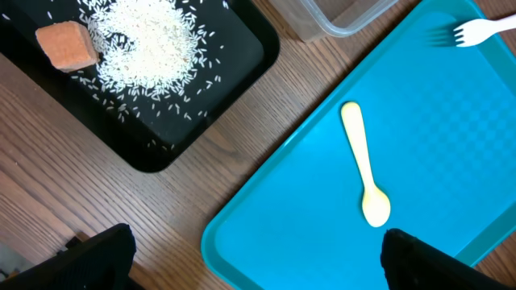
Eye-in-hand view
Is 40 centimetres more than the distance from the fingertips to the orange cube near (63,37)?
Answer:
yes
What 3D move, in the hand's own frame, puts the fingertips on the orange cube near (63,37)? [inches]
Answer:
Move 6.9 inches left, 2.3 inches up and 7.1 inches forward.
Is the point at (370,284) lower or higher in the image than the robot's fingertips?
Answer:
In the image, the point at (370,284) appears lower than the robot's fingertips.
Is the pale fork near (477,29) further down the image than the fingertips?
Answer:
No.
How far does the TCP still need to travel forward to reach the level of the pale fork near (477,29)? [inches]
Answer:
The pale fork near (477,29) is 8.9 inches ahead.
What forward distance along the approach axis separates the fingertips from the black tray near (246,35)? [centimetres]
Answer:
Estimated 22.3 centimetres.
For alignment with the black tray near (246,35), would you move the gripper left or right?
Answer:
For the black tray near (246,35), it's left.
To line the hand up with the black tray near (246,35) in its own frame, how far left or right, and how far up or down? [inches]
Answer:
The sideways and vertical offset from the gripper's axis to the black tray near (246,35) is 0.5 inches left and 2.2 inches up.
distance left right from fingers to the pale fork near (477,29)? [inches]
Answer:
Best guess: 9.0 inches right.
